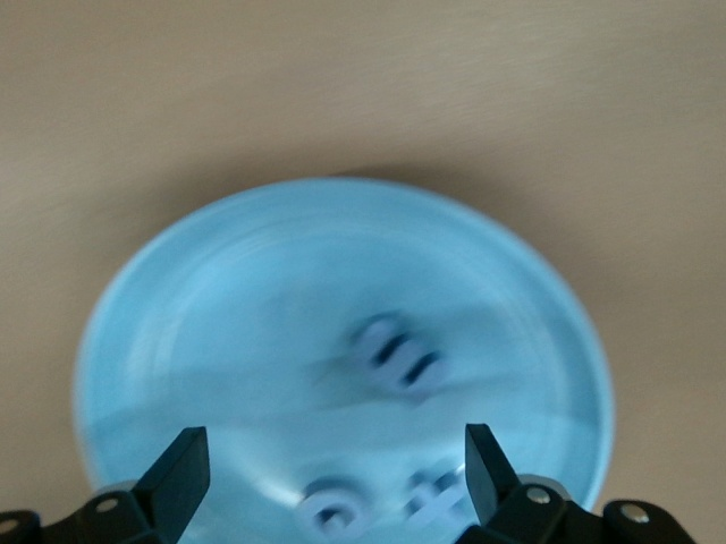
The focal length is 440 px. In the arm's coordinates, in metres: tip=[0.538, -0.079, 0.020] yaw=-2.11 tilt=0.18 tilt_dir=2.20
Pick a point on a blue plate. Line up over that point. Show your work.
Blue plate: at (228, 319)
Spot straight below the gripper: (342, 404)
Offset right in the picture ~ -0.044 m
Offset up in the picture ~ 0.038 m
Picture right, in the arm's axes = (cos(yaw), sin(yaw)) = (cos(-2.11), sin(-2.11)) = (-0.513, -0.858)
Picture up, in the arm's axes = (-sin(yaw), cos(yaw)) = (0.858, -0.513)
Move = offset right * picture right + offset up * picture up = -0.044 * (-0.513, -0.858) + 0.038 * (0.858, -0.513) = (0.055, 0.018) m
New position = tip + move = (0.538, -0.079) + (0.055, 0.018) = (0.593, -0.061) m
Distance to move = sqrt(0.055**2 + 0.018**2) = 0.058 m
Lined up to begin with (within 0.02 m)? 0.058 >= 0.02, so no
